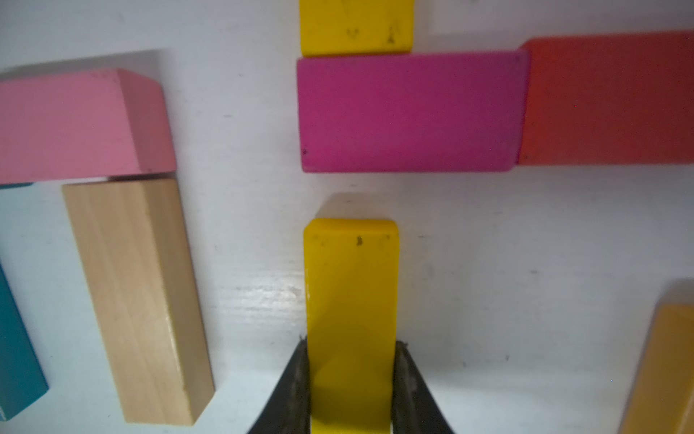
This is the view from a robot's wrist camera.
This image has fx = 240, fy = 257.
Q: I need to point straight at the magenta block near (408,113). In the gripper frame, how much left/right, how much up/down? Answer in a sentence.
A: The sideways and vertical offset from the gripper's axis to the magenta block near (408,113) is 1.2 centimetres right and 8.1 centimetres up.
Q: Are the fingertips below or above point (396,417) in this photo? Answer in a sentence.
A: The fingertips appear above point (396,417) in the photo.
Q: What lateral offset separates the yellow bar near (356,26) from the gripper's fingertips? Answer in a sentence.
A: The TCP must translate sideways to align with the yellow bar near (356,26), by 0.3 centimetres left.
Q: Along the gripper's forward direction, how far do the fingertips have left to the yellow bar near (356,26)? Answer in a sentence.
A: In the pointing direction, the distance still to close between the jaws and the yellow bar near (356,26) is 1.6 centimetres.
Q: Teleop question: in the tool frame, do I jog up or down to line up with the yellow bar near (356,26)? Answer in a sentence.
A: To aim directly at the yellow bar near (356,26), the end effector must shift, in its own frame, up.
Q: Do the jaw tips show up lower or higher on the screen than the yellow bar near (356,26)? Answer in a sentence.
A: In the image, the jaw tips appear lower than the yellow bar near (356,26).
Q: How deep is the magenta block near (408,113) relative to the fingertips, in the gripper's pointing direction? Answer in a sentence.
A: To be level with the magenta block near (408,113), the gripper must still advance 1.0 centimetres.
